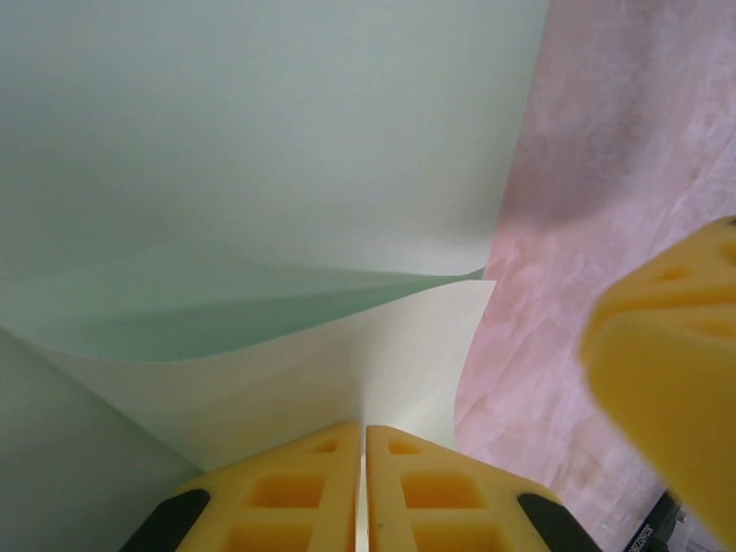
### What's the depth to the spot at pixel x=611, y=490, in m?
0.257 metres.

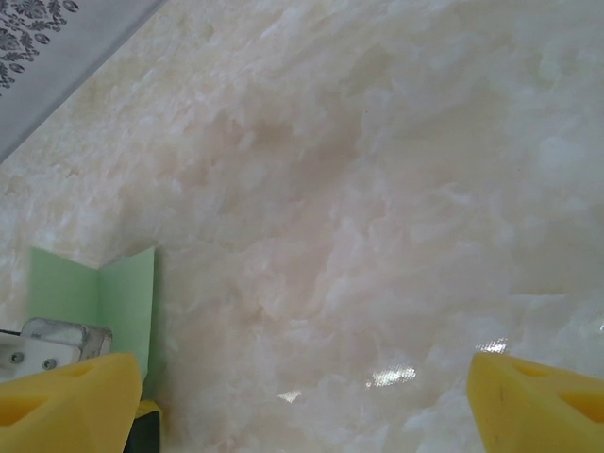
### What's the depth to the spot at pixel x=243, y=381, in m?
0.244 metres.

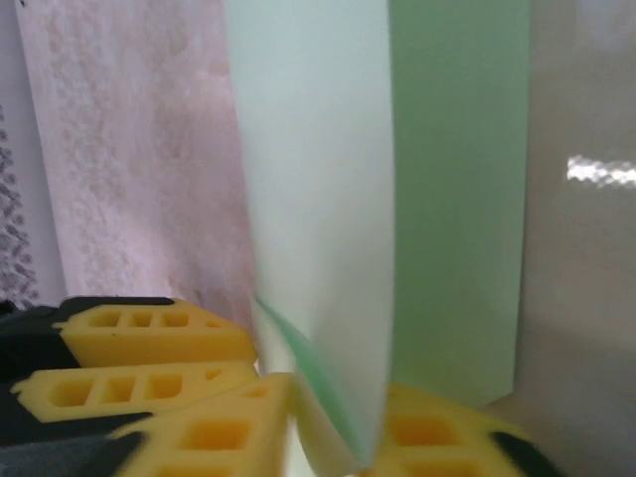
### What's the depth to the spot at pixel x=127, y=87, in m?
0.214 metres.

